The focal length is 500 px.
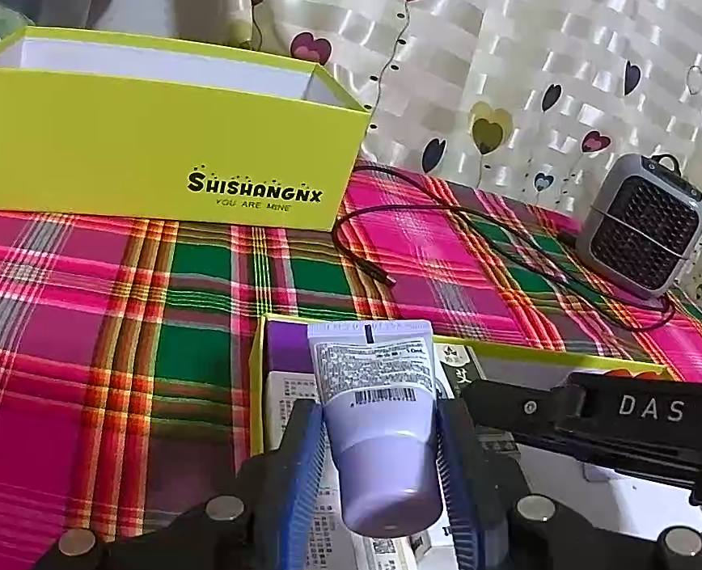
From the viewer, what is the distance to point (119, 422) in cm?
19.0

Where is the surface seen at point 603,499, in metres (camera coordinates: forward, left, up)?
(0.226, -0.136, -0.117)

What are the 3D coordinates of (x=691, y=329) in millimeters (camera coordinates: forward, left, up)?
(460, -379, -51)

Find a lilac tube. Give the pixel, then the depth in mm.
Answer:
(378, 420), 112 mm

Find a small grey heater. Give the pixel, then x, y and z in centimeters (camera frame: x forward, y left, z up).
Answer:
[644,234], at (43.8, -29.7, 5.2)

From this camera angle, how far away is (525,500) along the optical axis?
78mm

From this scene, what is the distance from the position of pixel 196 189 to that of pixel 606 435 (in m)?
0.280

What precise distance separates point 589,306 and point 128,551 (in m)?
0.429

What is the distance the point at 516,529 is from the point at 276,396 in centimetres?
12.2

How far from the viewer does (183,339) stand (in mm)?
240

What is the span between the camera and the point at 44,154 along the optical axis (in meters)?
0.258

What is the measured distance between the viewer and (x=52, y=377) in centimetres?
19.3

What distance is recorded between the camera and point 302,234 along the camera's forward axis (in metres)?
0.356

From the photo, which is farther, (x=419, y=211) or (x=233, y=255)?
(x=419, y=211)

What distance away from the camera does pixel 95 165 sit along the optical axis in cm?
27.6

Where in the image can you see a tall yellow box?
[143,137]

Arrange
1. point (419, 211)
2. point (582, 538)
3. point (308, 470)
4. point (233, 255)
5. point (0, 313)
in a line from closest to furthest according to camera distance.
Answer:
point (582, 538) < point (308, 470) < point (0, 313) < point (233, 255) < point (419, 211)

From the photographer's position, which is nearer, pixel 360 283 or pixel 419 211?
pixel 360 283

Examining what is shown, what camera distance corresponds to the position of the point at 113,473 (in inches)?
6.74

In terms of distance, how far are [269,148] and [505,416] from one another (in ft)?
0.729
